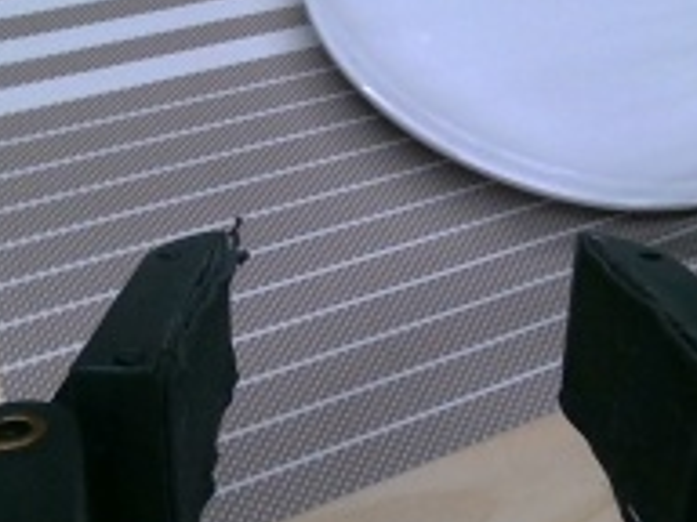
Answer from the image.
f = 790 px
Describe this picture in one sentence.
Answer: The two dark fingers of an open gripper hover over a grey-brown placemat with white lines, with part of a round white plate at the top right and a bit of light wooden surface at the bottom.
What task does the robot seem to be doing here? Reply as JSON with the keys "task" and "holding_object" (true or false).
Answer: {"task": "unclear; the open gripper is over a table setting, perhaps to pick up or place something", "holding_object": false}
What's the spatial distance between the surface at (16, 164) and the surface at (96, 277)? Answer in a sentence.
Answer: I'd say 5cm.
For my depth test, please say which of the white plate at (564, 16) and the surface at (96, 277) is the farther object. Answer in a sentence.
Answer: The white plate at (564, 16) is further.
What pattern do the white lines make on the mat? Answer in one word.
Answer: Stripes
